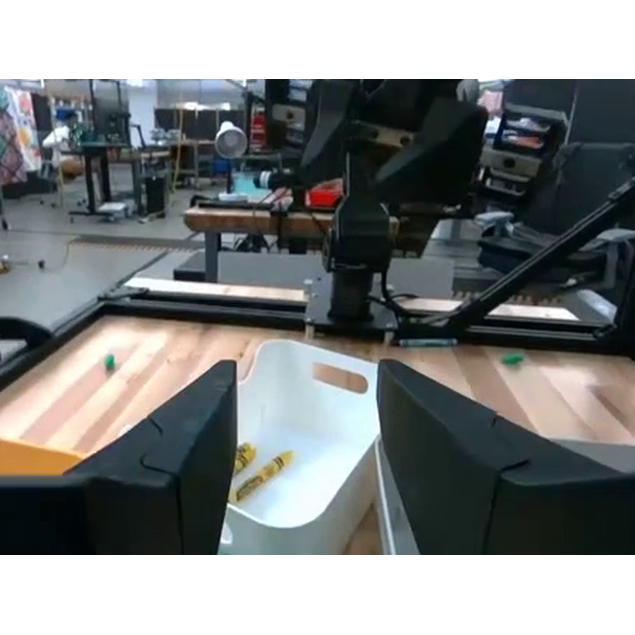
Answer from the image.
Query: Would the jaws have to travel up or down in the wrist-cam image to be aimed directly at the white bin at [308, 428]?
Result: down
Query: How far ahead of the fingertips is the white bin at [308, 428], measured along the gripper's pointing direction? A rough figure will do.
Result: approximately 26 centimeters
